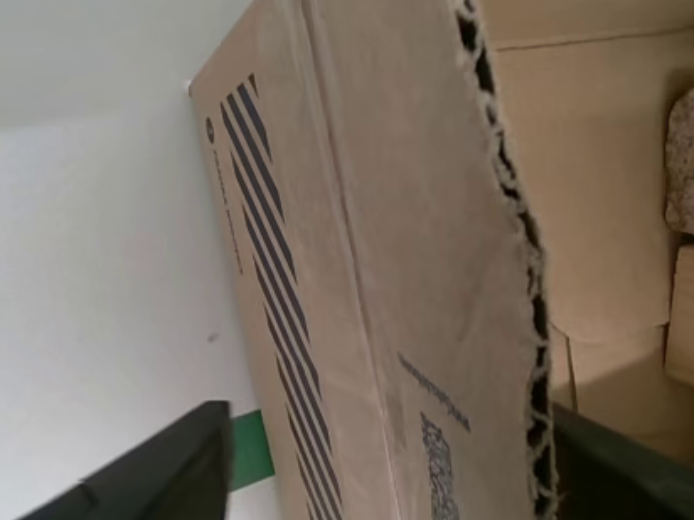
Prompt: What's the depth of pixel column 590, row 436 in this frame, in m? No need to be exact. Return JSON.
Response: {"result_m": 0.09}

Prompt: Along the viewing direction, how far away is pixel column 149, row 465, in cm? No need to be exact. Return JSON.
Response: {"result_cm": 8}

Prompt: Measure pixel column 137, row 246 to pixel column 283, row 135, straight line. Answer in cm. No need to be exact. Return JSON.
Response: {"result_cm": 9}

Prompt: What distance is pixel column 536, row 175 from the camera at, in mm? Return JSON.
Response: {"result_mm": 271}

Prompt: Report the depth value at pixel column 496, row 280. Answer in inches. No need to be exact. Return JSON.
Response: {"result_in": 2}

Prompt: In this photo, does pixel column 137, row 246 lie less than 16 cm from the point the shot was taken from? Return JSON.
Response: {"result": false}

